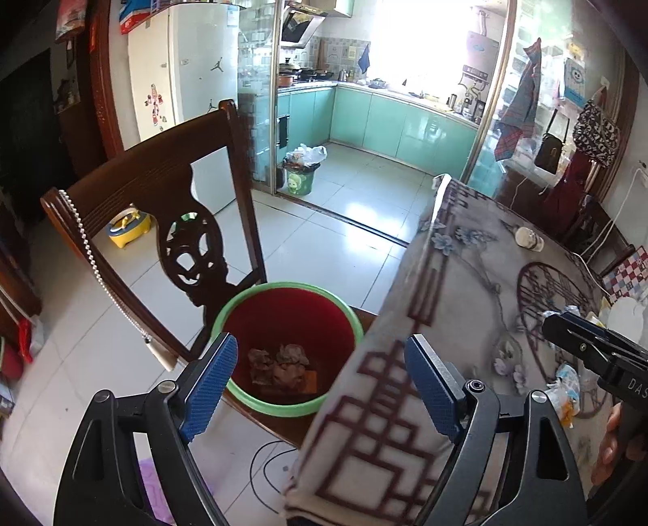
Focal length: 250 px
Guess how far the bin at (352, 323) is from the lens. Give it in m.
0.410 m
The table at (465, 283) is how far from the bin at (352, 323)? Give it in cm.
22.2 cm
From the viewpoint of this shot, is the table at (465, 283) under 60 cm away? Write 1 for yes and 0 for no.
1
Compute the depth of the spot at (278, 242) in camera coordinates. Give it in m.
1.511 m
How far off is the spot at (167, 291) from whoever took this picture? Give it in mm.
1194 mm
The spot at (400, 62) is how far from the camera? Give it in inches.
82.4 in
